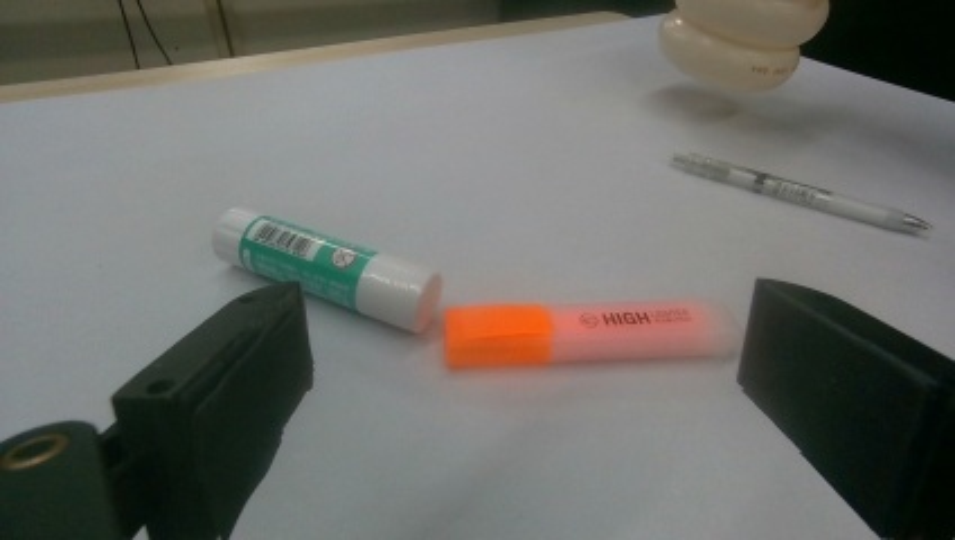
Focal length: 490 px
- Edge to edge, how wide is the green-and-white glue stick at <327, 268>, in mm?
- Approx. 24 mm
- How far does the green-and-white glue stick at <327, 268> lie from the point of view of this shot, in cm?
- Approx. 19.0 cm
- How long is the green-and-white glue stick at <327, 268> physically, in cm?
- Approx. 9.9 cm
